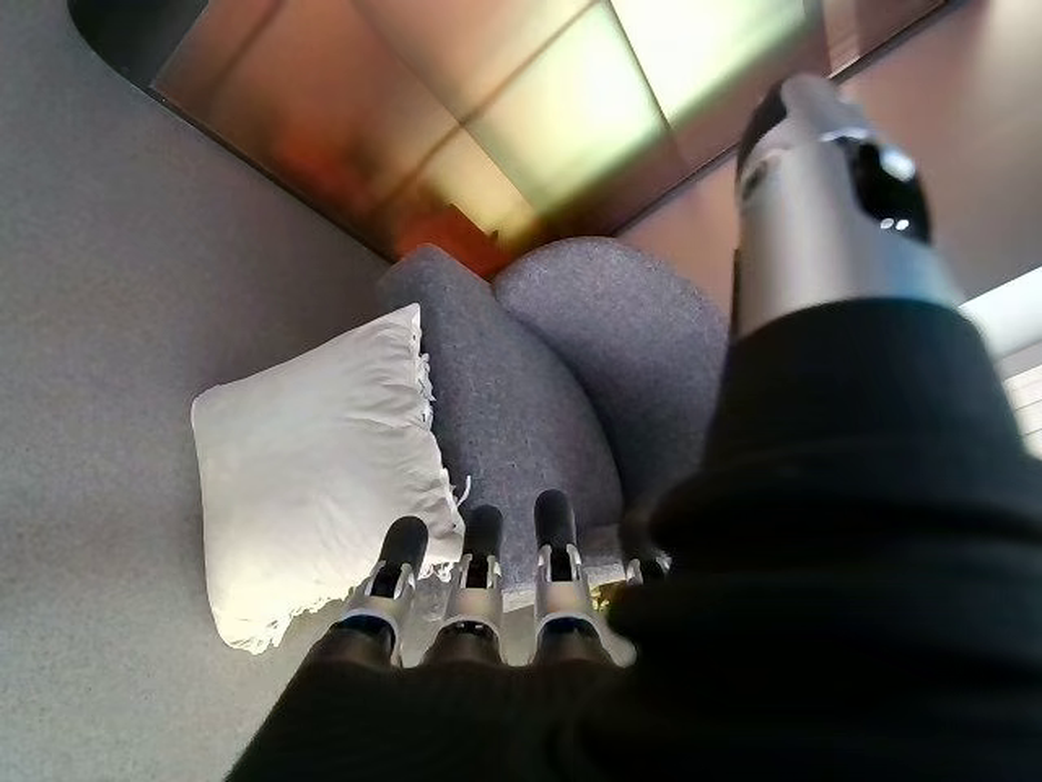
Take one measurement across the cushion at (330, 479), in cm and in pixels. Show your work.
Actual span ≈ 34.6 cm
Edges: (203, 533), (433, 437)
Span in the image = √((433 − 203)² + (533 − 437)²) = 249 px
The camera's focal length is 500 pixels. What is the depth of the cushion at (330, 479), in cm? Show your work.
Depth = focal length × actual span ÷ span in the image = 500 × 34.6 ÷ 249 = 69.5 cm
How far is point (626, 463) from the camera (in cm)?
121.1
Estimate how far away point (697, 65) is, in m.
1.32
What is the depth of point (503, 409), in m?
0.82
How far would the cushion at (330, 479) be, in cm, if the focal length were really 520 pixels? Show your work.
Depth = focal length × actual span ÷ span in the image = 520 × 34.6 ÷ 249 = 72.3 cm
